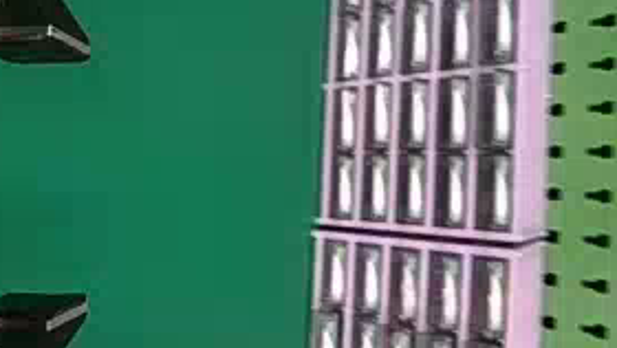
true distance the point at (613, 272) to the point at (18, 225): 563 mm.
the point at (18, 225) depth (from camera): 289 mm.
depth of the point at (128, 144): 351 mm.
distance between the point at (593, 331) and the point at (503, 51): 333 mm.
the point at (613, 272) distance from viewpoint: 518 mm.
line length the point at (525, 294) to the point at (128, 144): 395 mm.
